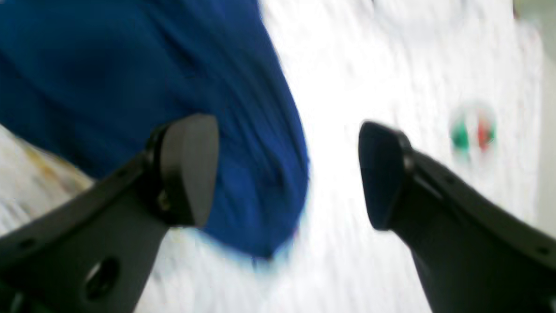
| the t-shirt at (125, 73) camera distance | 22.3 centimeters |
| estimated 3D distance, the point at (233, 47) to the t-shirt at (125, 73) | 9.5 centimeters |
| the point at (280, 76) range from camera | 24.8 centimeters |
